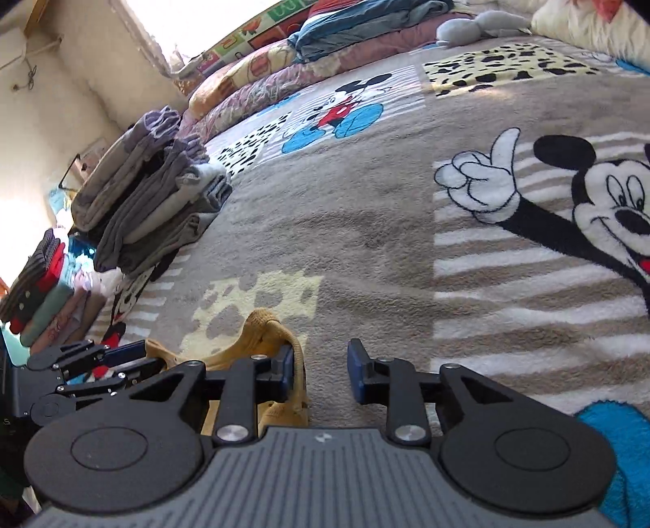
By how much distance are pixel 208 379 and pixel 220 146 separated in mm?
952

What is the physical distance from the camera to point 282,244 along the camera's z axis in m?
0.280

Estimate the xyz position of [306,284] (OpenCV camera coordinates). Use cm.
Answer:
(-1.1, 0.8, 22.7)

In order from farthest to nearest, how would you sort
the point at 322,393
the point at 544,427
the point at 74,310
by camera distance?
1. the point at 74,310
2. the point at 322,393
3. the point at 544,427

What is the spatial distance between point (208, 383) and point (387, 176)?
24.0 centimetres

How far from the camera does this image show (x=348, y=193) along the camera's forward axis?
0.914ft

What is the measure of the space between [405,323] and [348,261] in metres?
0.073

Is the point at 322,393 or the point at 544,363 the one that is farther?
the point at 322,393

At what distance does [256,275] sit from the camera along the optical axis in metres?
0.269

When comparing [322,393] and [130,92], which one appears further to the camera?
[130,92]

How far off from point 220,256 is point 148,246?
214 millimetres

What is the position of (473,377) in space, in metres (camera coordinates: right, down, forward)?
(0.045, 0.031, 0.079)

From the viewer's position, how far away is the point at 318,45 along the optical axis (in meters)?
0.822

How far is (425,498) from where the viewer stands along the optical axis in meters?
0.037

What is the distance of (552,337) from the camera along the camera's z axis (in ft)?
0.369

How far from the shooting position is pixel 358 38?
770mm

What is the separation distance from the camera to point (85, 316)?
0.462m

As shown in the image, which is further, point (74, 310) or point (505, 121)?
point (74, 310)

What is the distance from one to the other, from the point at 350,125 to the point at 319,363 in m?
0.362

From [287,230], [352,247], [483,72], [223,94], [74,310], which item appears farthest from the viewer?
[223,94]

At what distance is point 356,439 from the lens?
0.055m

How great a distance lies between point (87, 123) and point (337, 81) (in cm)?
202.2

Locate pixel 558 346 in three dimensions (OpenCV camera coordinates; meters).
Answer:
(0.112, 0.034, 0.108)
